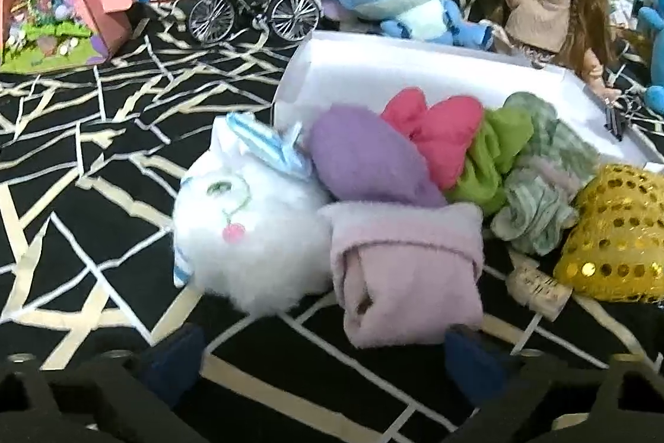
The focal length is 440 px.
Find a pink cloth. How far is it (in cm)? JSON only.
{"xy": [404, 267], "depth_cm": 15.9}
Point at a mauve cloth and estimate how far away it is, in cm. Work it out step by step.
Pixel: (361, 157)
Edges: (309, 150), (423, 159)
Apparent span = √((423 − 309)² + (159 − 150)²) = 114 px
Actual span ≈ 5.0 cm
Distance from the camera = focal length × actual span / apparent span = 440 × 5.0 / 114 = 19.3 cm
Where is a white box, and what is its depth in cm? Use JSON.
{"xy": [335, 69], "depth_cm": 44.2}
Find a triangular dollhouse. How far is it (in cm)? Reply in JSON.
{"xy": [58, 10], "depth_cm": 42.1}
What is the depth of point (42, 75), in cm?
43.2
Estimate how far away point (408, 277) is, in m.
0.16
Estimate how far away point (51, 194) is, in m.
0.24
